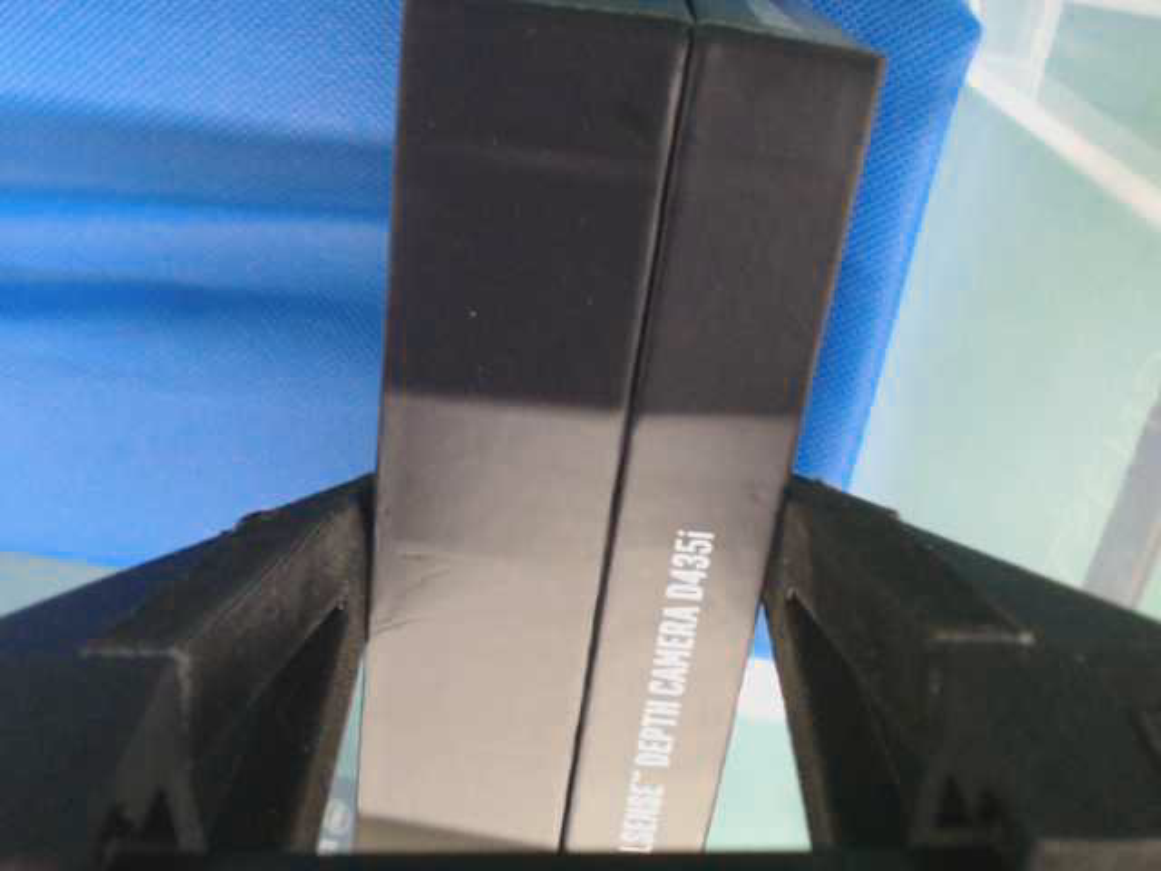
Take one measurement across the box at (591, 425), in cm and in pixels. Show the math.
Physical span ≈ 4.7 cm
Edges: (382, 413), (794, 438)
Span in the image = √((794 − 382)² + (438 − 413)²) = 413 px
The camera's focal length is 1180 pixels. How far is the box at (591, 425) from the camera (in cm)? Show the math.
Distance = focal length × physical span / span in the image = 1180 × 4.7 / 413 = 13.4 cm
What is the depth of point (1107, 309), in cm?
24.7
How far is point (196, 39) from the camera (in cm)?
21.7
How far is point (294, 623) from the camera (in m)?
0.123
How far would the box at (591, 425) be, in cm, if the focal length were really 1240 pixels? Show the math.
Distance = focal length × physical span / span in the image = 1240 × 4.7 / 413 = 14.1 cm
